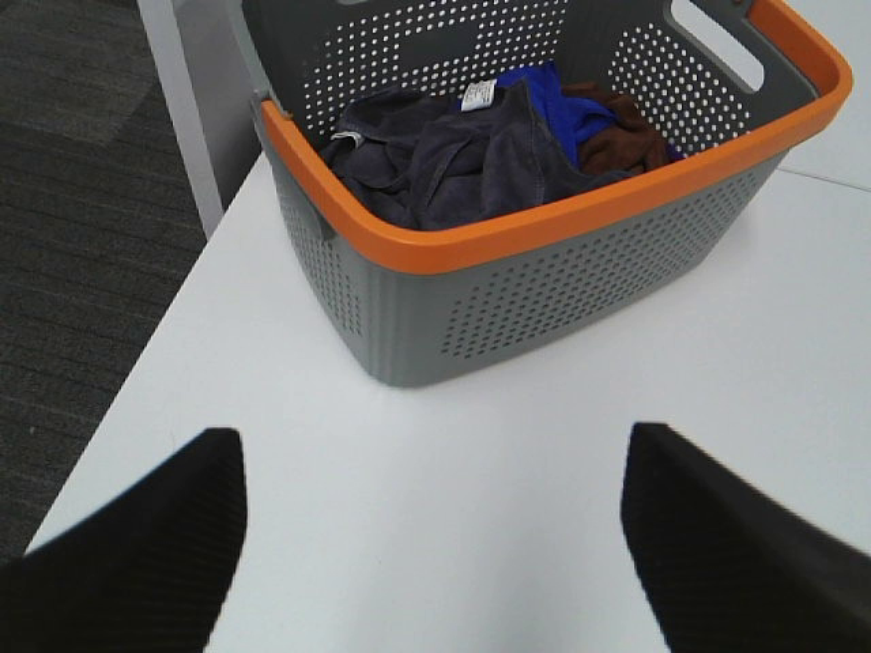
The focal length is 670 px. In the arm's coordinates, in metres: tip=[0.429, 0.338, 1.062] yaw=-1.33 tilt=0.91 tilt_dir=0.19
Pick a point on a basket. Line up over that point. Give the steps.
Basket: at (428, 306)
Spot straight below the gripper: (386, 638)
Gap right in the image ~ 0.015 m
Gap up in the image ~ 0.162 m
Image right, in the arm's axes = (cos(yaw), sin(yaw)) = (cos(-1.33), sin(-1.33)) = (0.238, -0.971)
Image up, in the arm's axes = (-sin(yaw), cos(yaw)) = (0.971, 0.238)
Move = gap right * image right + gap up * image up = 0.015 * (0.238, -0.971) + 0.162 * (0.971, 0.238) = (0.161, 0.024) m
New position = tip + move = (0.429, 0.338) + (0.161, 0.024) = (0.590, 0.362) m
Length of the move = sqrt(0.161**2 + 0.024**2) = 0.163 m
Lined up before moving (within 0.02 m)? 0.163 >= 0.02, so no
